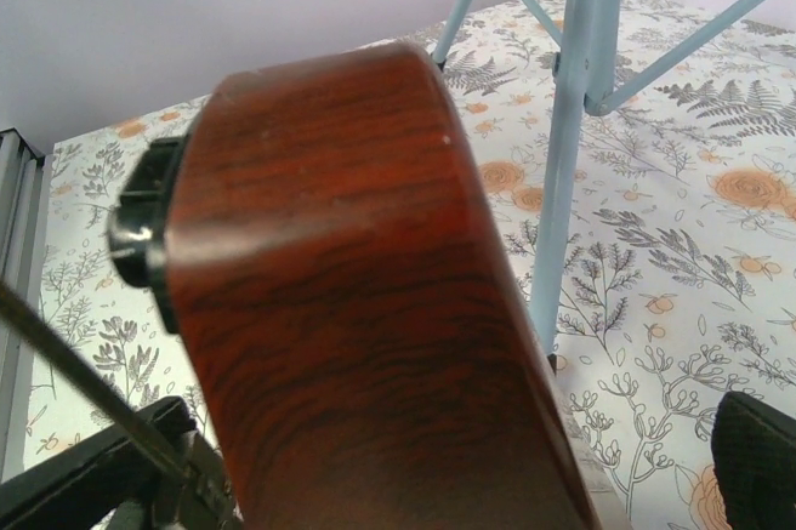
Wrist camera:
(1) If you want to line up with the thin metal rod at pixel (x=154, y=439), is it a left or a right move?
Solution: left
